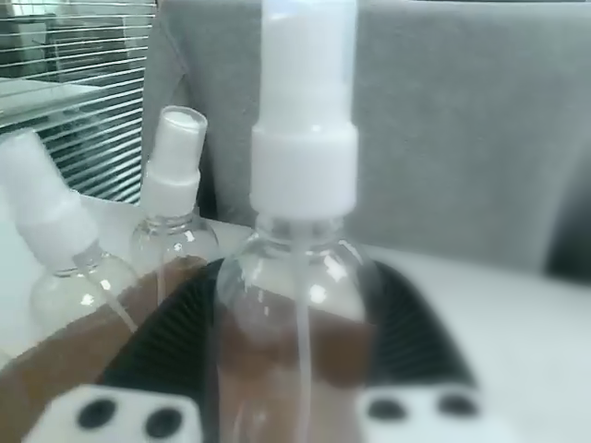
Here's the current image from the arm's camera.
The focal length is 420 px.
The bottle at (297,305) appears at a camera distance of 4.3 inches.
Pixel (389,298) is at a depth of 4.6 inches.
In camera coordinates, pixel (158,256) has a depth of 8.2 inches.
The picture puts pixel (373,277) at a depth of 4.7 inches.
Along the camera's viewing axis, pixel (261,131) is 4.0 inches out.
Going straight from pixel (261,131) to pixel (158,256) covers 5.1 inches.
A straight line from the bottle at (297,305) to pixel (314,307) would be 0.2 inches long.
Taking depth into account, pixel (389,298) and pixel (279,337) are 1.3 inches apart.
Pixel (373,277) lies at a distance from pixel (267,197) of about 1.6 inches.
